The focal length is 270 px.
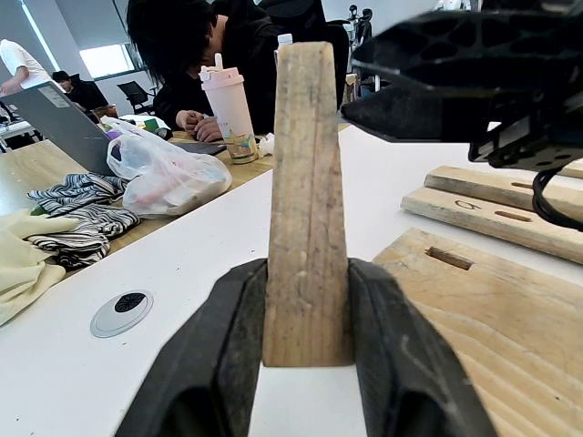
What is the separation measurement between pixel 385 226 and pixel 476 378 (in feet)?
0.652

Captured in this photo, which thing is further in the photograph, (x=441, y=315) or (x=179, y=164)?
(x=179, y=164)

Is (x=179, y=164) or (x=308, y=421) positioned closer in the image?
(x=308, y=421)

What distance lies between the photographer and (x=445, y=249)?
24.4 centimetres

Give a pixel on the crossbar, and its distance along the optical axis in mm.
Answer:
[304, 201], 96 mm

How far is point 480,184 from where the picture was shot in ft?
1.054

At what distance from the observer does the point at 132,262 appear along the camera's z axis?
1.148 feet

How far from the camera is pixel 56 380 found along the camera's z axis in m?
0.230

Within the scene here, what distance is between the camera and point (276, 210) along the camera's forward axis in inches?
3.77

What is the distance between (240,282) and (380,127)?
0.345ft

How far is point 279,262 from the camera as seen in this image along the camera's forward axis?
0.292 ft

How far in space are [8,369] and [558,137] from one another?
0.423m

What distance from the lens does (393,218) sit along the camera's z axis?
34.0 cm

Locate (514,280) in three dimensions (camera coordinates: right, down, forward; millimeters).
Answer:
(158, 30, 205)

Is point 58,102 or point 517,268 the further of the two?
point 58,102

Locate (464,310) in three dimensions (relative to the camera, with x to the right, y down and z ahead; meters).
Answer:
(0.113, 0.049, 0.192)

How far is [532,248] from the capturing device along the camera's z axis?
0.827 ft

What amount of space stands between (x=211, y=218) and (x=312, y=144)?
0.336 m
